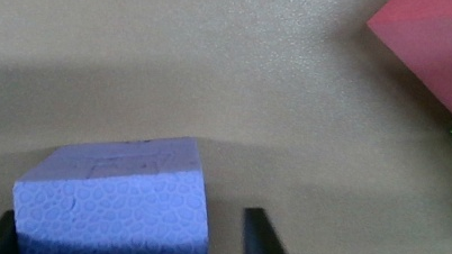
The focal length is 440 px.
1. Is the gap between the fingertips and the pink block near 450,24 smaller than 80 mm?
no
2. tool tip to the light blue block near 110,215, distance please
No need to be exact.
Something like 4 cm.
